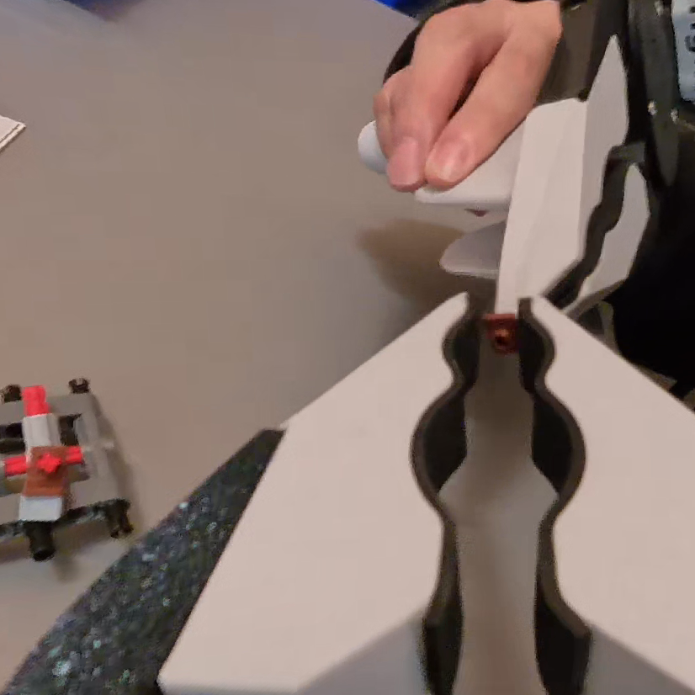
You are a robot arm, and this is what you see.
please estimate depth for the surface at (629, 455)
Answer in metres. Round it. 0.09 meters
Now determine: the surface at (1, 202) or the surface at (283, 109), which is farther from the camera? The surface at (283, 109)
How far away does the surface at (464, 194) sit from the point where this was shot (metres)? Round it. 0.19 meters
